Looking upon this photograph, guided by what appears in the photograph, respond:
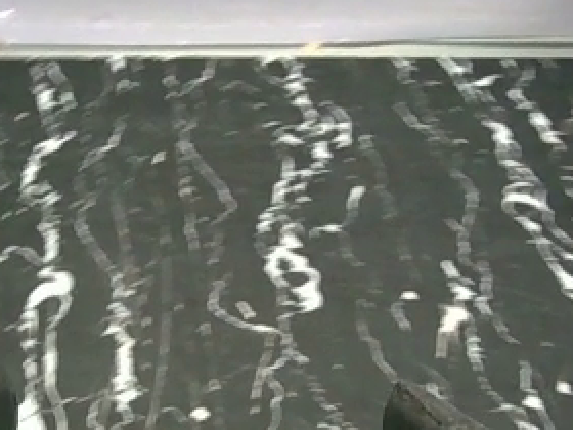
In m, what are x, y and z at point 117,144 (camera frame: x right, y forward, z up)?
(-0.100, 0.473, 0.041)

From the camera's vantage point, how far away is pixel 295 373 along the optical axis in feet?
1.295

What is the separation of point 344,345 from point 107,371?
12.1 centimetres

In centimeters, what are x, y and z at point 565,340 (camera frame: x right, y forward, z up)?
(14.8, 44.0, -6.8)

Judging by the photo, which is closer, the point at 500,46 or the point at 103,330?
the point at 103,330

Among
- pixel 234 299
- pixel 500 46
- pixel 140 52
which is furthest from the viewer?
pixel 500 46

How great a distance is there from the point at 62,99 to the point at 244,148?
4.55 inches

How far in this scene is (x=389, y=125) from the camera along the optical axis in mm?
526

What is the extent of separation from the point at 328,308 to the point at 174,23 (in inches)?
9.08

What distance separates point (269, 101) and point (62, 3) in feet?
0.485

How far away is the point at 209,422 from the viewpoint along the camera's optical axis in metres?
0.368

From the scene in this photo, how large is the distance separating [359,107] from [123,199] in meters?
0.172

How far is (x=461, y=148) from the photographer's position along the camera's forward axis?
0.525 m

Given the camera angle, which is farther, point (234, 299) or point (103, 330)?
point (234, 299)

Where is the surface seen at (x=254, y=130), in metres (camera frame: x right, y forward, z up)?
(-0.020, 0.501, 0.051)

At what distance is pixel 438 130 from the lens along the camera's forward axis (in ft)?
1.744

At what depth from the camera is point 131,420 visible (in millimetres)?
361

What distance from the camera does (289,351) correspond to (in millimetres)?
402

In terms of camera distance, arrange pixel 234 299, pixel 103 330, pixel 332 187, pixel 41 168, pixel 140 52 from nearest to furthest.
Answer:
pixel 103 330, pixel 234 299, pixel 41 168, pixel 332 187, pixel 140 52

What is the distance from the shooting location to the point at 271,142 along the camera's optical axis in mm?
497

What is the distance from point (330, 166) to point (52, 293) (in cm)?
18.6

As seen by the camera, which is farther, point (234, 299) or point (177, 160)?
point (177, 160)

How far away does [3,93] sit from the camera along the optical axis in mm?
484
